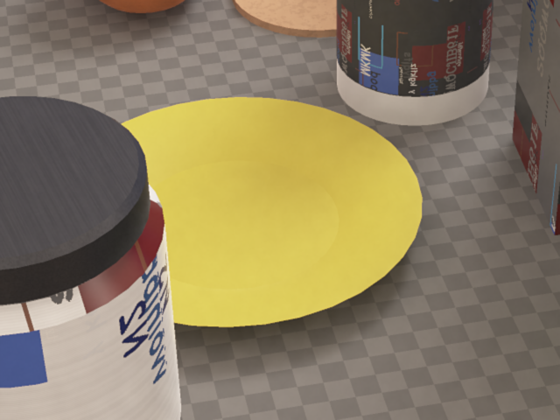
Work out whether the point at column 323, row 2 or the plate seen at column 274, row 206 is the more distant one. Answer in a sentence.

The point at column 323, row 2 is further away.

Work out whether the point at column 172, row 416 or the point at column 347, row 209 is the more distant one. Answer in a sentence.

The point at column 347, row 209 is further away.

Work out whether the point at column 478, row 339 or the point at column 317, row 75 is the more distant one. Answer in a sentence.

The point at column 317, row 75 is further away.

